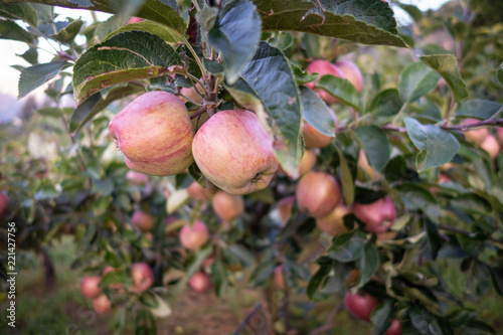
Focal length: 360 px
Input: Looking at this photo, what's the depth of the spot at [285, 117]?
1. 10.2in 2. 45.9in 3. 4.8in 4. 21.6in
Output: 1.
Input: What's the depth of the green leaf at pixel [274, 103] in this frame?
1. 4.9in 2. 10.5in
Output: 2.
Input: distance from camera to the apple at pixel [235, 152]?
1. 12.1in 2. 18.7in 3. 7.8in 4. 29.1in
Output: 1.
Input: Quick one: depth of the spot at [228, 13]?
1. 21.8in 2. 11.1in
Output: 2.
